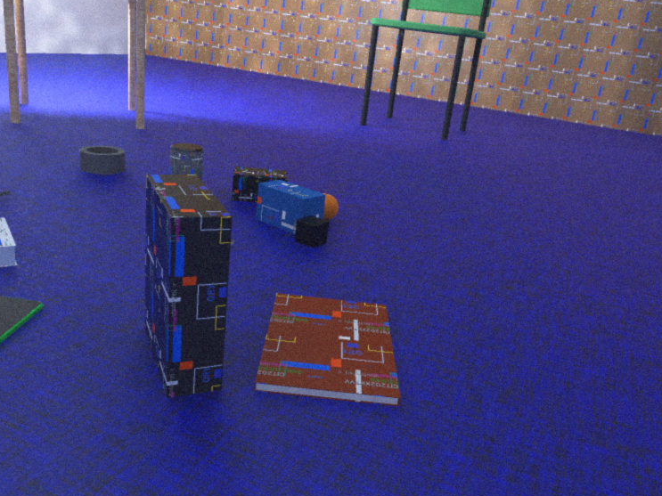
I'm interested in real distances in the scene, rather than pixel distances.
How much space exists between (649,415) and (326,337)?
412 millimetres

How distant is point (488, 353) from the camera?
33.23 inches

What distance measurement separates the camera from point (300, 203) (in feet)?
3.907

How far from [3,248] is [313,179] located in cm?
89.5

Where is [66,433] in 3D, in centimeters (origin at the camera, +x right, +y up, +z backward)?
(-25.9, -18.1, -59.4)

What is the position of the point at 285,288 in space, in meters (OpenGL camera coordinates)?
(-0.073, -0.066, -0.968)

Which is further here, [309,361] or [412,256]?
[412,256]

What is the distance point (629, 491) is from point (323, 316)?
1.410 feet

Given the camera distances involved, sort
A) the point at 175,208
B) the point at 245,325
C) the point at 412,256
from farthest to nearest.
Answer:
the point at 412,256
the point at 245,325
the point at 175,208

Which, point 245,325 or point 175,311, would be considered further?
point 245,325

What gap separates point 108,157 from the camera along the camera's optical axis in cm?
146.6

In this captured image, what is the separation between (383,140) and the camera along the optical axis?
2412mm

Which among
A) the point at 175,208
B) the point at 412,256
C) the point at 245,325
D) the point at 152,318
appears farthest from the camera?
the point at 412,256

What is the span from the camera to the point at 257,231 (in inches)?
47.59

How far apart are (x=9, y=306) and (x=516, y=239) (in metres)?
1.015

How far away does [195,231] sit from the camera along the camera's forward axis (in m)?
0.608

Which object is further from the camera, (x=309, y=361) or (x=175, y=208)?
(x=309, y=361)

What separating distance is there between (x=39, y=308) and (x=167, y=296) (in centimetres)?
28.0

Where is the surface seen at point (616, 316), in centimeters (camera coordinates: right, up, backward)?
(48.1, -11.6, -101.5)

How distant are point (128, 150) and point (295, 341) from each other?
1161 millimetres

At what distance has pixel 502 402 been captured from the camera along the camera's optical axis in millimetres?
732

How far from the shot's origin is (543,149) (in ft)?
8.782

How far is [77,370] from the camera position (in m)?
0.694
